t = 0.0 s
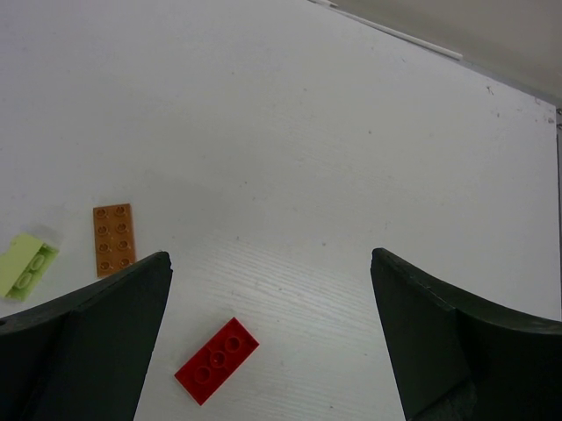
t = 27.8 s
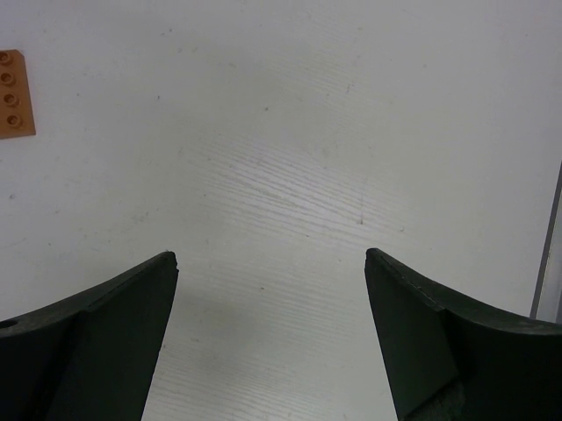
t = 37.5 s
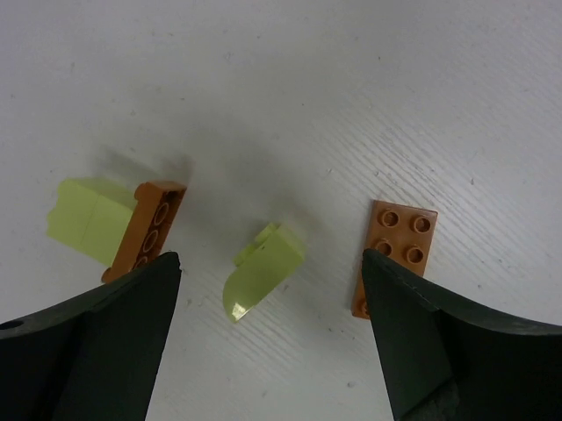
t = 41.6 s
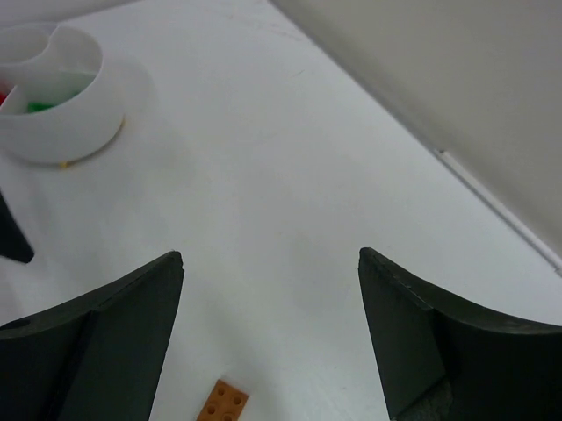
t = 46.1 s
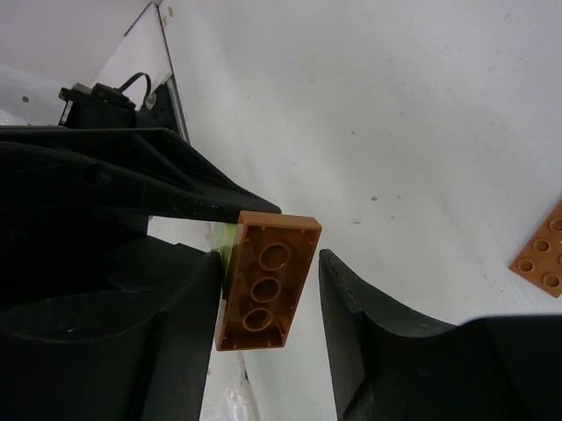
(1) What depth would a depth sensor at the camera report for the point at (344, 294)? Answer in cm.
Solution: Roughly 9 centimetres
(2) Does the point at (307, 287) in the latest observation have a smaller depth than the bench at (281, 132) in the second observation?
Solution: No
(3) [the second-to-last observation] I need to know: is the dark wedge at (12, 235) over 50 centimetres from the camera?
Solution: No
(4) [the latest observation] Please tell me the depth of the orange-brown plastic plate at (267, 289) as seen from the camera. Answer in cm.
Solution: Roughly 14 centimetres
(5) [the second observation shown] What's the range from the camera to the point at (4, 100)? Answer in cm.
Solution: Roughly 25 centimetres
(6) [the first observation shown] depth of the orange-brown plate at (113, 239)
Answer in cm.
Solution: Roughly 30 centimetres
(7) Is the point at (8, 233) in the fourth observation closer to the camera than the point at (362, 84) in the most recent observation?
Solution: Yes
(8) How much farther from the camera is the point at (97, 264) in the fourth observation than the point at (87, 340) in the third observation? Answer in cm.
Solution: 28 centimetres
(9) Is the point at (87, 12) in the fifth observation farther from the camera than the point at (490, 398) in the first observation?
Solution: Yes
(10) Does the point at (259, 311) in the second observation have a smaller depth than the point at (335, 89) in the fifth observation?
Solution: Yes
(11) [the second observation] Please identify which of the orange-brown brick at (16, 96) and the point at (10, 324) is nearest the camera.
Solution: The point at (10, 324)
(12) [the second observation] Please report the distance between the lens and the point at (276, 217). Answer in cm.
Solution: Roughly 28 centimetres
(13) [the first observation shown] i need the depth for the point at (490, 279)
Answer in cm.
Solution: Roughly 38 centimetres
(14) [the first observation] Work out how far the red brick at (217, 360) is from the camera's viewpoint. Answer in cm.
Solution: Roughly 28 centimetres
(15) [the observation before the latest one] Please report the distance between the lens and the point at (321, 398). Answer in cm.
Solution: Roughly 31 centimetres
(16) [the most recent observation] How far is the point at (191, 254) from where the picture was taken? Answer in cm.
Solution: Roughly 19 centimetres
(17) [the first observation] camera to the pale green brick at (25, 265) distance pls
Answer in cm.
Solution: Roughly 26 centimetres
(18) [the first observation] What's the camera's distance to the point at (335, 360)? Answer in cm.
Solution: Roughly 32 centimetres
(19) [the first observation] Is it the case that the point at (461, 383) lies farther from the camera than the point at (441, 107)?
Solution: No
